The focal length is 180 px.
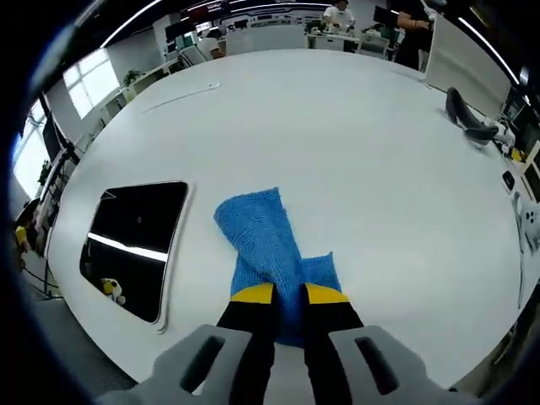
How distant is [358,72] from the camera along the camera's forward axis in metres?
0.373

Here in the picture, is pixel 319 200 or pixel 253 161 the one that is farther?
pixel 253 161

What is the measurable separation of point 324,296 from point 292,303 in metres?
0.023

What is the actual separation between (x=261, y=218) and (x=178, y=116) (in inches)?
12.16

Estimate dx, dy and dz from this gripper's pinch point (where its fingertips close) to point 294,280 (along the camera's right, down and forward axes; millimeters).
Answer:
(-2, -9, -26)

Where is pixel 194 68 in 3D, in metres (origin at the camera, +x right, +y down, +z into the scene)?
(-0.354, -0.568, 0.510)

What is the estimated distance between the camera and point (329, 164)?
18.5cm

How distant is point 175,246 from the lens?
5.66 inches

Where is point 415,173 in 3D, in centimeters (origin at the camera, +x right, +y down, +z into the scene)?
(17.2, -4.1, 17.5)

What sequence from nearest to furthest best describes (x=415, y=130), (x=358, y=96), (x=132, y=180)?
(x=132, y=180), (x=415, y=130), (x=358, y=96)

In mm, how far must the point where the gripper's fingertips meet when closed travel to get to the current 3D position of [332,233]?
49

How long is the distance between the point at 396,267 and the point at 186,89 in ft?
1.885

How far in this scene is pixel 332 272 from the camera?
0.379 ft

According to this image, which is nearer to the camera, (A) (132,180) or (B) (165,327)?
(B) (165,327)

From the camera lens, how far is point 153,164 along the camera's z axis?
210 millimetres

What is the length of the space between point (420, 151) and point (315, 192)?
7.53 inches

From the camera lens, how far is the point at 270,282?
105 mm

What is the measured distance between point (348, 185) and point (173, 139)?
266 mm

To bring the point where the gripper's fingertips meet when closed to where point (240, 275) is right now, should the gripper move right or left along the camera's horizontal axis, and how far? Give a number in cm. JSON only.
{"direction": "left", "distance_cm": 4.1}

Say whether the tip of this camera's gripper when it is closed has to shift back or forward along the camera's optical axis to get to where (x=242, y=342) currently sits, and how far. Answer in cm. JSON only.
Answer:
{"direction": "back", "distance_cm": 7.8}

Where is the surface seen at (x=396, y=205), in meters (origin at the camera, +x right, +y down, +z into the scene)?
(0.120, 0.000, 0.155)

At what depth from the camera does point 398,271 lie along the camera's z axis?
0.123m

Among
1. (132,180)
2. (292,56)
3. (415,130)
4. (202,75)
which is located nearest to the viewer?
(132,180)

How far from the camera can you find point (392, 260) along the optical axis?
5.05 inches

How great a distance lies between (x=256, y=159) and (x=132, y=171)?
8.43 inches

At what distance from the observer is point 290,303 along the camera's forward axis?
96mm
